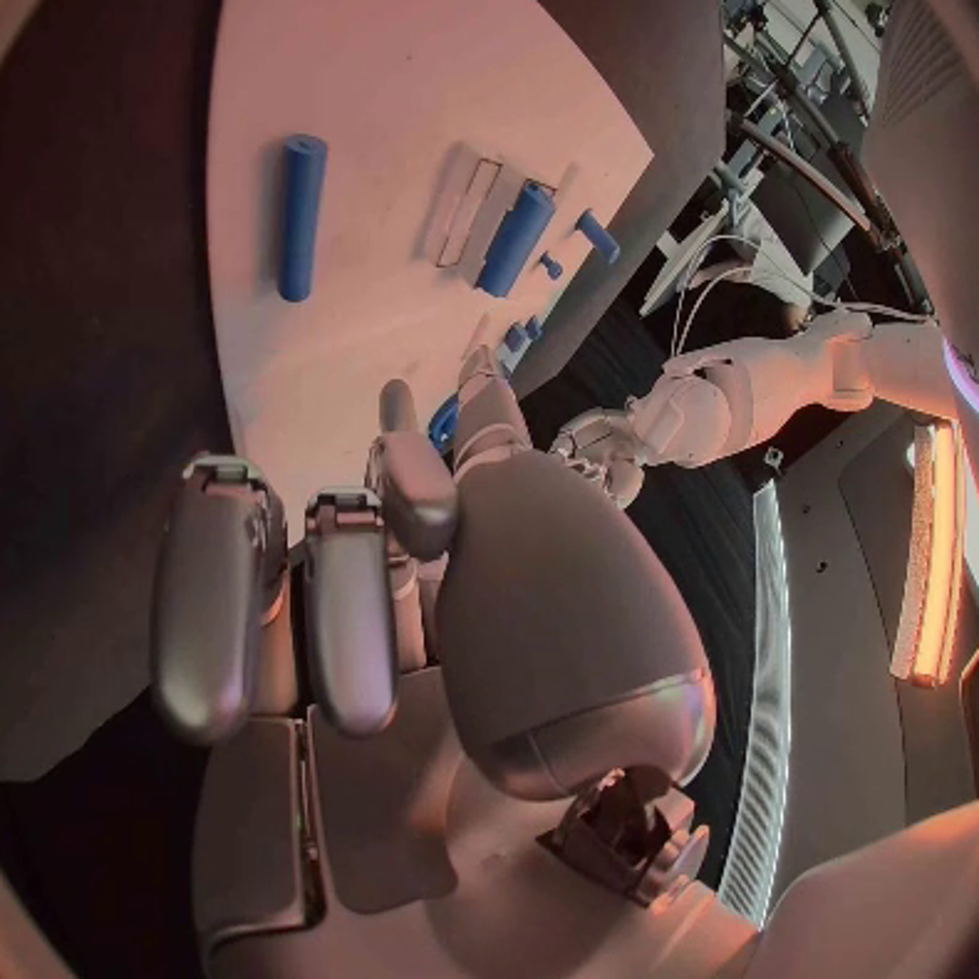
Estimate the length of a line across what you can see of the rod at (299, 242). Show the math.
Real size ≈ 5.0 cm
Opposite edges: (297, 301), (304, 135)
Size in pixels = √((304 − 297)² + (301 − 135)²) = 166 px
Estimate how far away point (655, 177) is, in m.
0.33
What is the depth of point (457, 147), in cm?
13.0
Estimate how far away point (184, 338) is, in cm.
10.0
